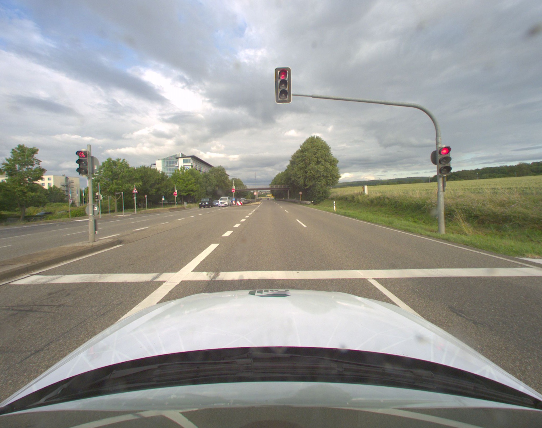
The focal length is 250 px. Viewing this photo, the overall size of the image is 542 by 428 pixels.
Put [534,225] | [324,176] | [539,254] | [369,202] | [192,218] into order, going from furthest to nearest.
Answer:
[324,176]
[369,202]
[192,218]
[534,225]
[539,254]

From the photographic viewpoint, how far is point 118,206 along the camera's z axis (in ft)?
183

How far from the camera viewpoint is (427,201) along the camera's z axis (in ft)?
54.5

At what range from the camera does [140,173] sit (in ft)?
181

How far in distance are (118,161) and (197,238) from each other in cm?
5112

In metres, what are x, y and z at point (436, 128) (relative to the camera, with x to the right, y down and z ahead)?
(6.79, -3.48, 10.15)

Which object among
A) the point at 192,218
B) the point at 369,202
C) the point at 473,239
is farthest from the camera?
the point at 369,202

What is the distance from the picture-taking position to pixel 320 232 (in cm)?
1051

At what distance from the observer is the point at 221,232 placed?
11118 millimetres

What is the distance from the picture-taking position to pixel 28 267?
5.43 meters

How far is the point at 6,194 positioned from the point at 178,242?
52183 millimetres

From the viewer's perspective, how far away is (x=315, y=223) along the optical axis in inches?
556

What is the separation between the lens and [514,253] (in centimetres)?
653

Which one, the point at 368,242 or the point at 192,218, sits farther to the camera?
the point at 192,218

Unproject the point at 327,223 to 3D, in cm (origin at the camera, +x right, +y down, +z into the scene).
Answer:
(318, 49, 1425)

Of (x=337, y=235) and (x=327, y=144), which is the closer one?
(x=337, y=235)

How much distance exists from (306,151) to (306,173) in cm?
416

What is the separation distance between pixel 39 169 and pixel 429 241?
60108 millimetres

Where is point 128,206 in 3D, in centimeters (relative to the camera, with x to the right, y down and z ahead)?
(-3488, -186, 6031)

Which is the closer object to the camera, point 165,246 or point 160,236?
point 165,246

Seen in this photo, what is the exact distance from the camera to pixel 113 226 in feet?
55.6

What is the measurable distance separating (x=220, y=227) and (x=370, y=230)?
7194 millimetres

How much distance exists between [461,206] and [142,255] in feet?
48.7
